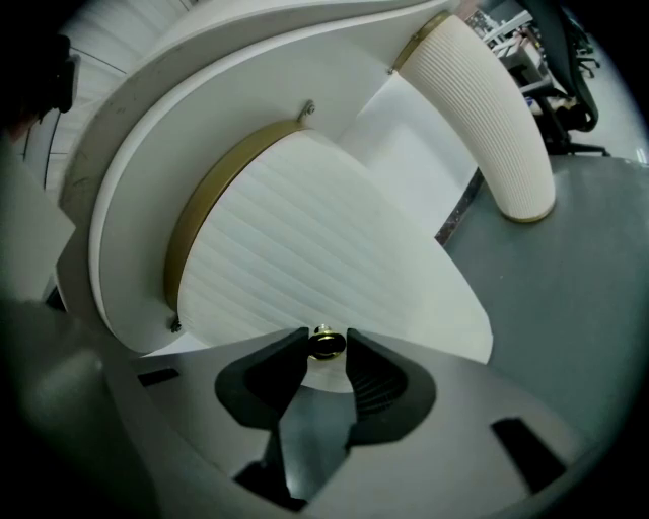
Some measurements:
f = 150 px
Prompt: Guess how far the surface at (363,377) is from the lens. (Unit: metres) Reply in plain English.
Response: Maybe 0.076 m.

Prompt: Of the surface at (338,133) and the surface at (427,218), which lies nearer to the camera? Reply in plain English.
Response: It looks like the surface at (338,133) is nearer.

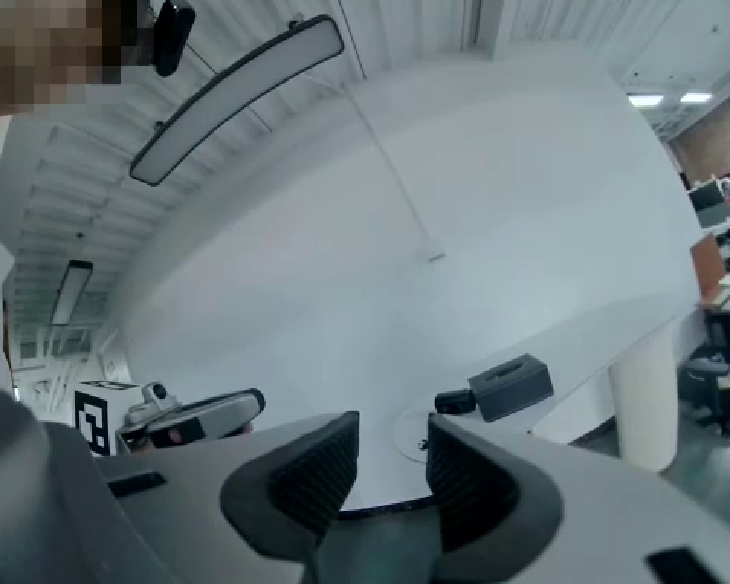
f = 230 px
Prompt: Guess how far the black box at (512,382) is from the lens. (Unit: metres) Reply in plain English.
Response: Maybe 0.482 m.

